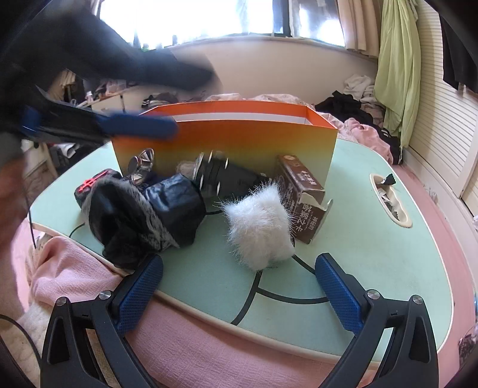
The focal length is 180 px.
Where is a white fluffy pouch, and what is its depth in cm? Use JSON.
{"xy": [259, 221], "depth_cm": 8.8}
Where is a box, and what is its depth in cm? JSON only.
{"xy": [302, 192], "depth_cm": 11.1}
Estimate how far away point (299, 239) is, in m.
0.130
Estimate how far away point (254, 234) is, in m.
0.088
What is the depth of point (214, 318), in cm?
8.8
